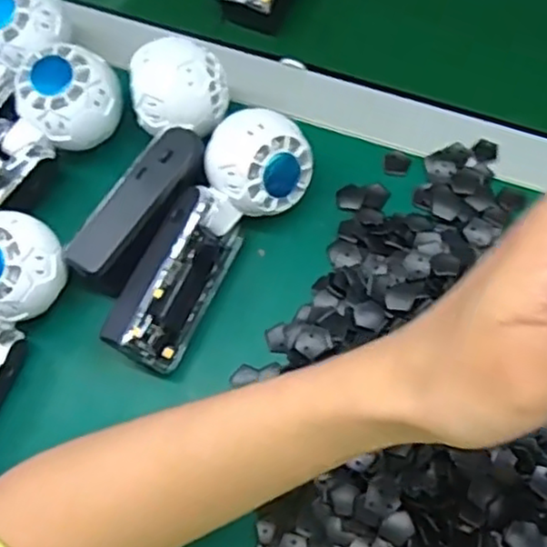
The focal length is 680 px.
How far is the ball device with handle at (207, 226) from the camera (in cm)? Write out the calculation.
Opposite edges: (285, 117), (136, 363)
Actual span ≈ 17.3 cm
Span in the image = √((285 - 136)² + (363 - 117)²) = 288 px
Depth = focal length × actual span / span in the image = 680 × 17.3 / 288 = 40.8 cm
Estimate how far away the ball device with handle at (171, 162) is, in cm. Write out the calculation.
Opposite edges: (193, 40), (104, 293)
Actual span ≈ 16.6 cm
Span in the image = √((193 - 104)² + (293 - 40)²) = 268 px
Depth = focal length × actual span / span in the image = 680 × 16.6 / 268 = 42.1 cm
